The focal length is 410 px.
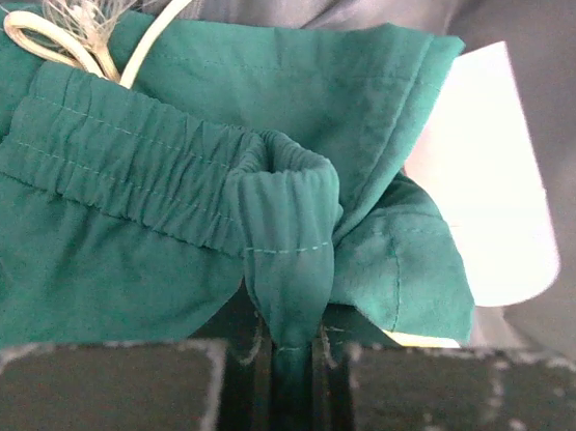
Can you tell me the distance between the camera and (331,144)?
14.3cm

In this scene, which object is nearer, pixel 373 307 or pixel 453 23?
pixel 373 307

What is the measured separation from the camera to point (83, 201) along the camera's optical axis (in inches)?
6.53

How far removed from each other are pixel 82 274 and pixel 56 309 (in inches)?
0.69

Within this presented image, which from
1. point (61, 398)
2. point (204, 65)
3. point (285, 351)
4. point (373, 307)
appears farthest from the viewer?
point (204, 65)

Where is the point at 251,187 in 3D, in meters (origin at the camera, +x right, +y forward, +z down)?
(-0.008, 0.089, -0.006)

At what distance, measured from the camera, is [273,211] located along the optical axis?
0.09m

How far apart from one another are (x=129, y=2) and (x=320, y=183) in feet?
0.42

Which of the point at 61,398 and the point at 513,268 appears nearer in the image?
the point at 61,398

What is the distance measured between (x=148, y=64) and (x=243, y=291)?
11.4 centimetres

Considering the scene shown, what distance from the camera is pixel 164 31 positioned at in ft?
0.55

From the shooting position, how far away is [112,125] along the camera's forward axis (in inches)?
6.53

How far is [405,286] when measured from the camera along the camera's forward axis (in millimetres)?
112

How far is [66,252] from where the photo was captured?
169 millimetres

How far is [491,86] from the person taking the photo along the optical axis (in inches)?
5.63

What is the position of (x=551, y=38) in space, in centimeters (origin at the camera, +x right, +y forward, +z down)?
(9.4, 13.8, -6.3)

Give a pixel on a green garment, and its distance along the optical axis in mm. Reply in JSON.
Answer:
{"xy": [171, 220], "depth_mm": 165}

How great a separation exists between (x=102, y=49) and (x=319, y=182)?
127 millimetres
